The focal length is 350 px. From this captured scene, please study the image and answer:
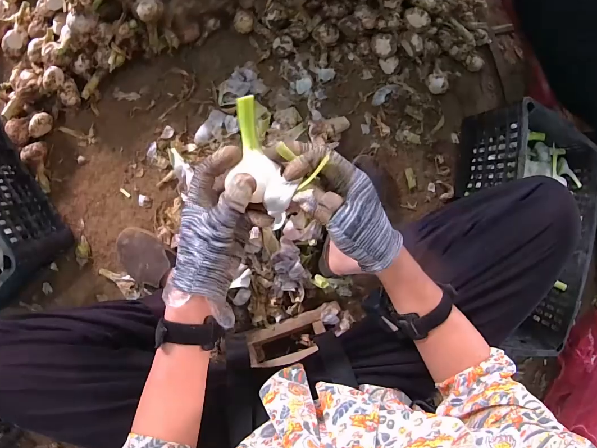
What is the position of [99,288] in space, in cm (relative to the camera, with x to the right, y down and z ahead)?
(-39.9, 13.4, 60.9)

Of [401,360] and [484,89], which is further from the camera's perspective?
[484,89]

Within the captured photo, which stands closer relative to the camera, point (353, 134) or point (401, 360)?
point (401, 360)

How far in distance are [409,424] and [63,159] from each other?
0.735 metres

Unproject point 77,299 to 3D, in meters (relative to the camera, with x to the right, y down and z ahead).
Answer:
(-0.462, 0.164, 0.610)

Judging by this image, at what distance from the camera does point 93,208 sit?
0.600m

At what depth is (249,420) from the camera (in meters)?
0.360

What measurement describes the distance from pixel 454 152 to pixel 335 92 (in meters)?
0.299

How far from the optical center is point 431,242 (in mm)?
461

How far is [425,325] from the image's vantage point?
13.36 inches

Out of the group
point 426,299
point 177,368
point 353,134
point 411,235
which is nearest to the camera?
point 177,368

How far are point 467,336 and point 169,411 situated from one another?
32.4 centimetres

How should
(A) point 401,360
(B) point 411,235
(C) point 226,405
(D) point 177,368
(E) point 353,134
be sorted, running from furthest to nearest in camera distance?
(E) point 353,134, (B) point 411,235, (A) point 401,360, (C) point 226,405, (D) point 177,368

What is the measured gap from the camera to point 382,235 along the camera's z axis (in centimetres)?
30.6

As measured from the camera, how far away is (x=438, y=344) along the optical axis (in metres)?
0.343

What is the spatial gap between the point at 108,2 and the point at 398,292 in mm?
651

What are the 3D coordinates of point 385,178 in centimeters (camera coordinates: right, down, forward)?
(17.4, -8.7, 66.2)

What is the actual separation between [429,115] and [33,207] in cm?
83.8

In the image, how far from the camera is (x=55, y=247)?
570 mm

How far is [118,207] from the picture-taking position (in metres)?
0.607

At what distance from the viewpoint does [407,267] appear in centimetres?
32.0

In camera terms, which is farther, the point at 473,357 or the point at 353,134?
the point at 353,134

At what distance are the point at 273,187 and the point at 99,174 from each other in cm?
46.7
